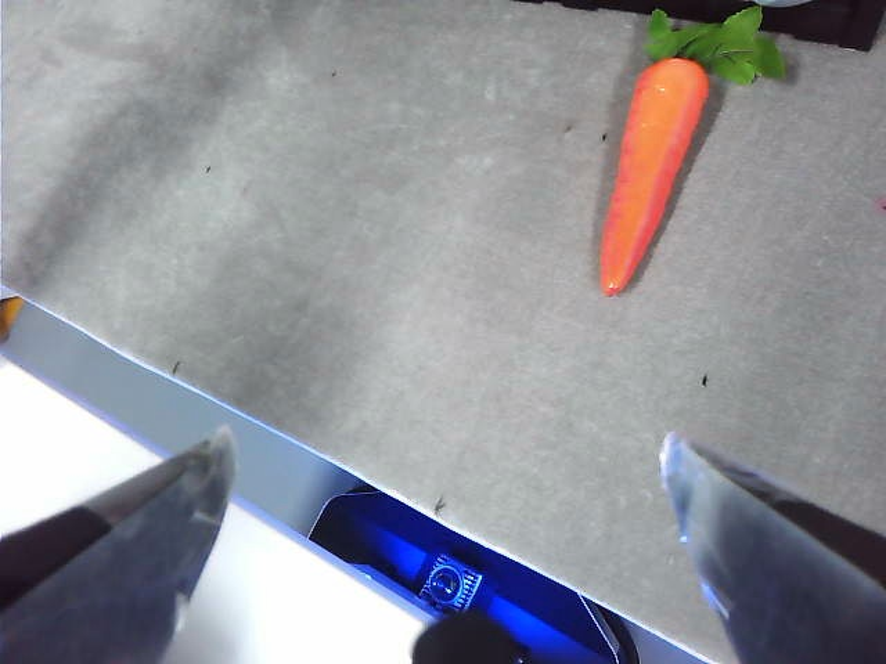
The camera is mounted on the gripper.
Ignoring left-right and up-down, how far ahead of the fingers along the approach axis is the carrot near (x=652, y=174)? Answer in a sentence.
In the pointing direction, the distance still to close between the jaws and the carrot near (x=652, y=174) is 24.2cm.
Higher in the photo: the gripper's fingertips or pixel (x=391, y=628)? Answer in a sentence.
The gripper's fingertips are higher in the photo.
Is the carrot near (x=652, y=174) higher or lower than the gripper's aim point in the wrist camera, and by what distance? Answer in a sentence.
For the arm to point straight at the carrot near (x=652, y=174), its up/down shift in the gripper's own frame is 2.7cm up.
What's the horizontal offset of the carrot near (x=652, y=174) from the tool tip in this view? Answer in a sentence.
Measured sideways from the fingers, the position of the carrot near (x=652, y=174) is 11.2cm to the right.
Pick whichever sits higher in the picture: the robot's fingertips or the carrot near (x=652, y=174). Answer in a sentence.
The carrot near (x=652, y=174) is higher in the picture.
